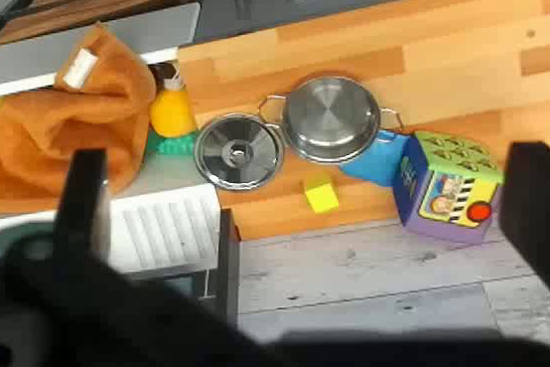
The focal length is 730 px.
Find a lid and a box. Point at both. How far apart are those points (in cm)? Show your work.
Lid: pixel (237, 142), depth ≈ 78.7 cm
Box: pixel (449, 180), depth ≈ 69.4 cm
Offset in the image plane ≈ 19.8 cm
Depth offset = 78.7 - 69.4 = 9.3 cm
Straight-line distance = sqrt(offset in the image plane^2 + depth offset^2) = sqrt(19.8^2 + 9.3^2) = 21.9 cm
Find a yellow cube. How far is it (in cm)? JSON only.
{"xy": [321, 192], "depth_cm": 77.5}
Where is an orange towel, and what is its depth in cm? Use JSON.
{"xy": [61, 120], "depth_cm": 79.7}
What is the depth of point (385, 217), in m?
0.804
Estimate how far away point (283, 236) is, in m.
0.831
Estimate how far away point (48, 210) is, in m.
0.857
